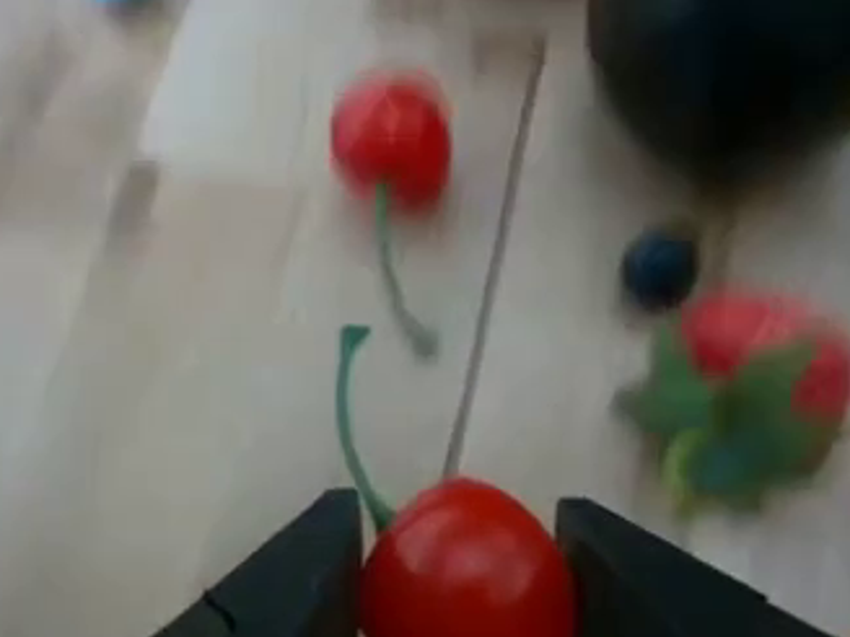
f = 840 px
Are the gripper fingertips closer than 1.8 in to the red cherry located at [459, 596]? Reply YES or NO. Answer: YES
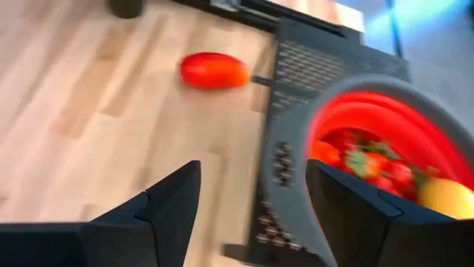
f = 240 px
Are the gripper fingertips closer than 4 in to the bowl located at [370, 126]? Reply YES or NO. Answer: NO
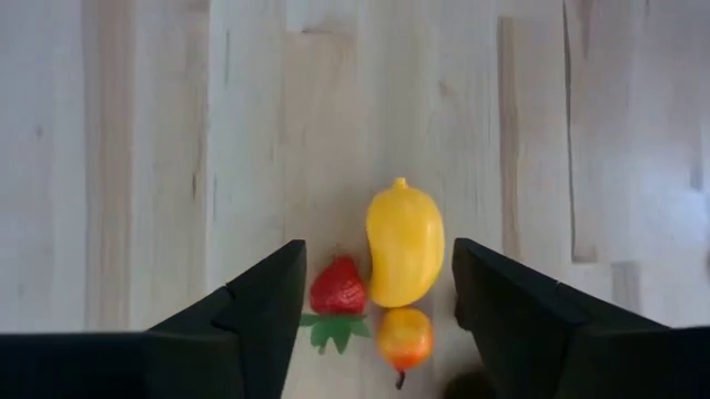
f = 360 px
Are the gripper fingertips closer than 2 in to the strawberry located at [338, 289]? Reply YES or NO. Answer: NO
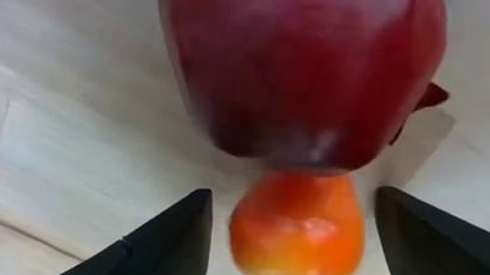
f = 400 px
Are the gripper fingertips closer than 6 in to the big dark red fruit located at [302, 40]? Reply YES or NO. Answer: YES
